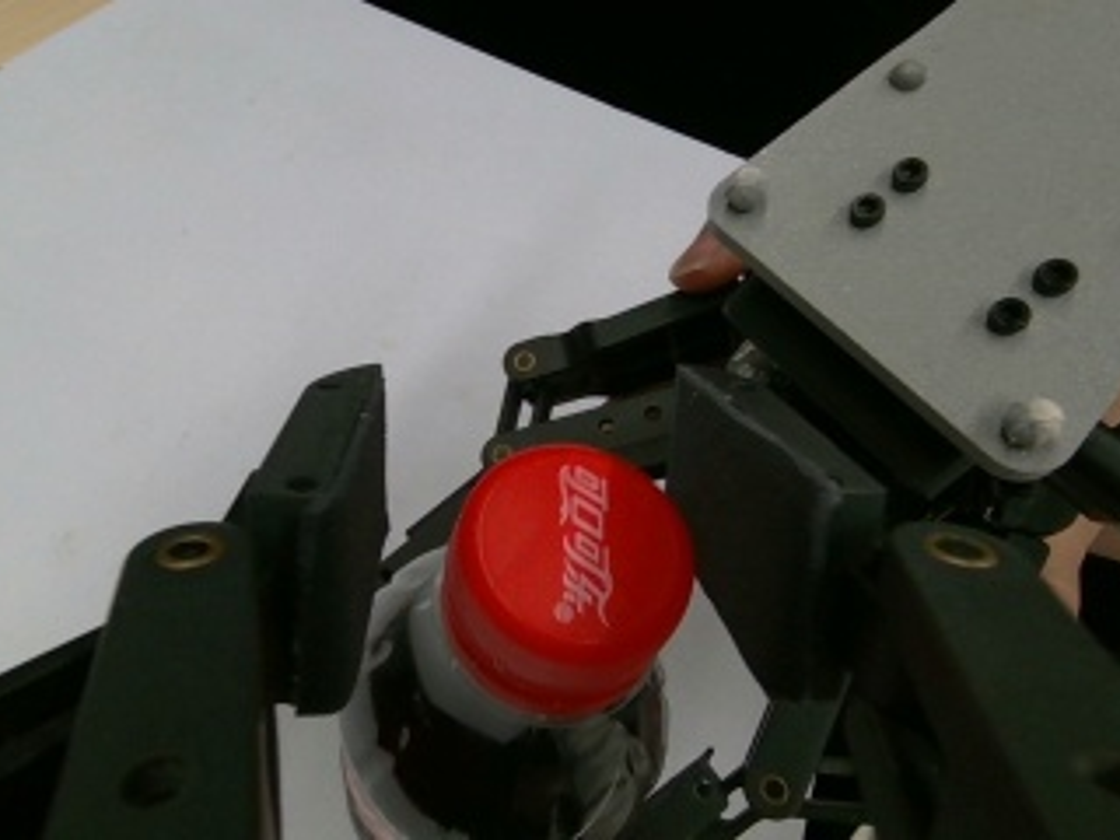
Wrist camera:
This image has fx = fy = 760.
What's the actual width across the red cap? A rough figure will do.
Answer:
3 cm
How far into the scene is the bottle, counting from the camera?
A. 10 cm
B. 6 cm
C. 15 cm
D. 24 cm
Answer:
A
